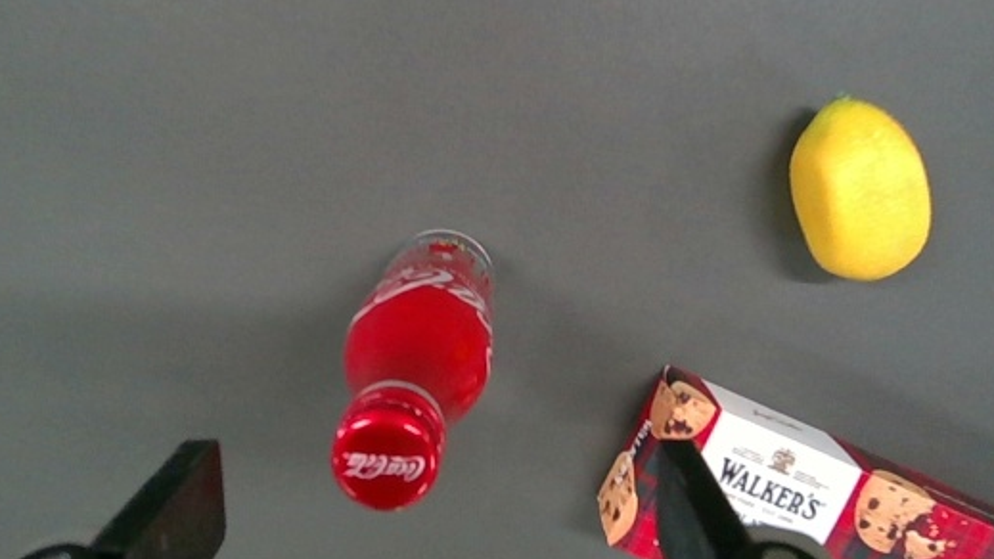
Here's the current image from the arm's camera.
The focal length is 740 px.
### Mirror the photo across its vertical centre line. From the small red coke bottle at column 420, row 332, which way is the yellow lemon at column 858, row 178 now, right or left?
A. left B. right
A.

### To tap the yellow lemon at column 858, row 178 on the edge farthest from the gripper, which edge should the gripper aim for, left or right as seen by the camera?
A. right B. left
A.

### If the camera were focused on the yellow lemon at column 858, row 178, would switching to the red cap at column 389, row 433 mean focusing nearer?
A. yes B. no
A.

